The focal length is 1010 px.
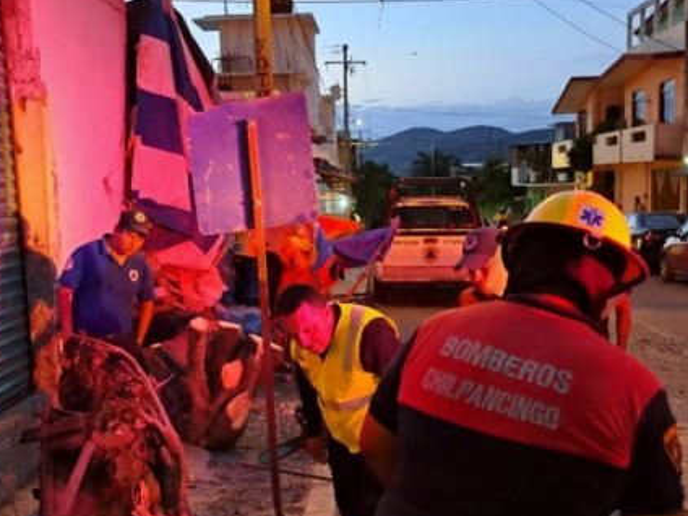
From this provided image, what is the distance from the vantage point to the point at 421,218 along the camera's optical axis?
65.3 feet

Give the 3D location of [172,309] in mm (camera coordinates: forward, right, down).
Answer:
(8556, -1471, 438)

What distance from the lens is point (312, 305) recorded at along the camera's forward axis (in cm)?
443

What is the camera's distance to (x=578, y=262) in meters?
2.28

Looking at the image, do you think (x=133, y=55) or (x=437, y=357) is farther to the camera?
(x=133, y=55)

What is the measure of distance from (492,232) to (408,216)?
527 inches

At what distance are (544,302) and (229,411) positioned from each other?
5.43 m

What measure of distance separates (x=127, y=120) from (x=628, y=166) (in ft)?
128

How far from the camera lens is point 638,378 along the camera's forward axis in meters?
2.06

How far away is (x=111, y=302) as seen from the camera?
21.6 ft

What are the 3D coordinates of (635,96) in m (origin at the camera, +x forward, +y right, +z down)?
(44.89, 12.52, -6.90)

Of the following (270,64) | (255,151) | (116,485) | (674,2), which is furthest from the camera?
(674,2)

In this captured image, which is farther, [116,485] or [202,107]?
[202,107]

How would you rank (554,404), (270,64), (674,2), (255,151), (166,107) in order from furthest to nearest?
(674,2) > (270,64) > (166,107) > (255,151) > (554,404)

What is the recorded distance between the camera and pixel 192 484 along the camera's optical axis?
6480mm

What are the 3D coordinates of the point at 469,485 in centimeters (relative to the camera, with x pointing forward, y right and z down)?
(204, 26, 47)

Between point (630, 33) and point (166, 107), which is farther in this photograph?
point (630, 33)

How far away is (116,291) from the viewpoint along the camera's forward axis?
6.62 m

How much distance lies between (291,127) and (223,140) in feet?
1.21

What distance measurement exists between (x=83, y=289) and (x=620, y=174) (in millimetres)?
43976

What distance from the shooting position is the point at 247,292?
1185 cm

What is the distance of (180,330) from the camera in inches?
295

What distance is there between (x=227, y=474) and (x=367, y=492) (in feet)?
7.56
